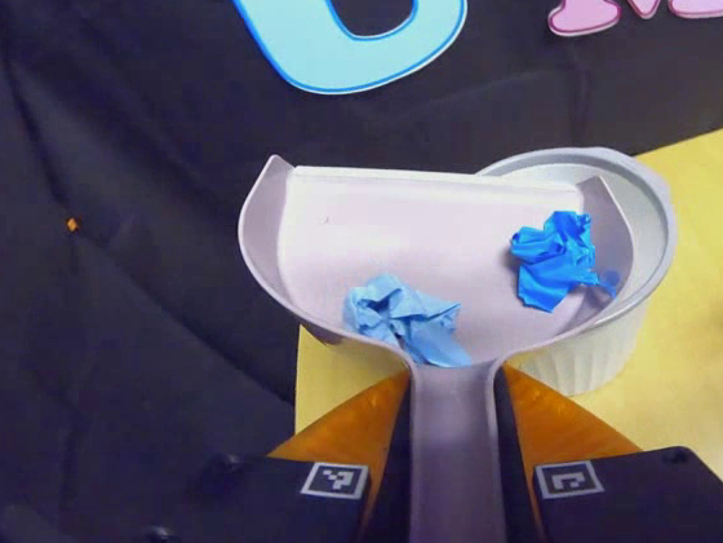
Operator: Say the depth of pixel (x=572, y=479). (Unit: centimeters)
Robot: 6.8 centimeters
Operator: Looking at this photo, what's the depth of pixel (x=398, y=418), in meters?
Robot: 0.114 meters
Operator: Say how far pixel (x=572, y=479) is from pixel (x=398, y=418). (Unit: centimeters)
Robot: 5.5 centimeters
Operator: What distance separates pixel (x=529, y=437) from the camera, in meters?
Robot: 0.093 meters
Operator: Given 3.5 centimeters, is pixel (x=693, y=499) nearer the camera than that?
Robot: nope
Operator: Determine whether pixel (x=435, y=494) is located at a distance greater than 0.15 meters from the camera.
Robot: nope
